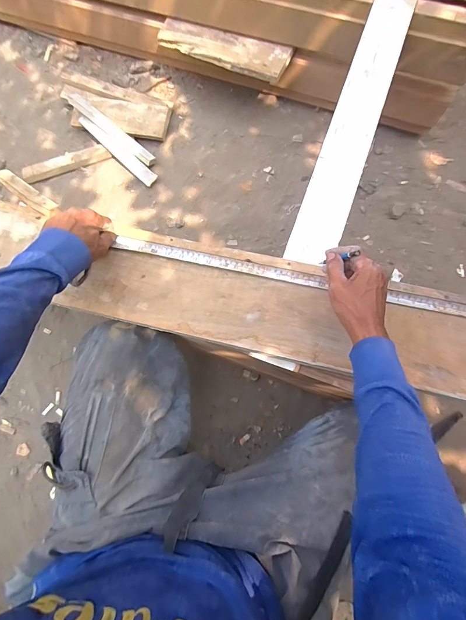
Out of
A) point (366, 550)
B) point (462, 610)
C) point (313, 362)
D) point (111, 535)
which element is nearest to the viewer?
point (462, 610)

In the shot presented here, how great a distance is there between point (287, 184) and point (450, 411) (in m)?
0.739

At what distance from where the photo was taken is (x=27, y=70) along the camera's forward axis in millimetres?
1014

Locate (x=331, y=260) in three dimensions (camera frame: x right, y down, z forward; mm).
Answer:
(146, -73, 483)

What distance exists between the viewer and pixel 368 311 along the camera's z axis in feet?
1.406

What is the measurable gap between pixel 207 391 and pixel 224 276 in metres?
0.369

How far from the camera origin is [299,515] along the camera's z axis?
1.581 ft

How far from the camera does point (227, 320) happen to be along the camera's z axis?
0.552 m

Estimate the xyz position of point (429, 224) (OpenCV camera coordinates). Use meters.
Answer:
(0.547, -0.239, 0.915)

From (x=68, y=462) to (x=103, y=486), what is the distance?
0.217 feet

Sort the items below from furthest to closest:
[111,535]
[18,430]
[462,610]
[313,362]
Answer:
[18,430]
[313,362]
[111,535]
[462,610]

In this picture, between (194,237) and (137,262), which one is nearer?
(137,262)

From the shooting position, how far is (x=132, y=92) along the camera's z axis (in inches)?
37.89

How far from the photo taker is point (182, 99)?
99.9 centimetres

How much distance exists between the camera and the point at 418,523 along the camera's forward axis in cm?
30.4

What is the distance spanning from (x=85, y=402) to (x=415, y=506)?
46.8 cm

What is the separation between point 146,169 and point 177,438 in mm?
747

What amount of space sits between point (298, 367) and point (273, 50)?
81.9cm

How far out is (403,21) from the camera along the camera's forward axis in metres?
0.674

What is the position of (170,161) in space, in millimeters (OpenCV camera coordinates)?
(-188, -443, 963)

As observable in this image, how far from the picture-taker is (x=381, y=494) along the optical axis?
0.336 meters

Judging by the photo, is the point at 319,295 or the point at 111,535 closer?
the point at 111,535

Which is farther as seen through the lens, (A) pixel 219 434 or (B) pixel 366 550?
(A) pixel 219 434
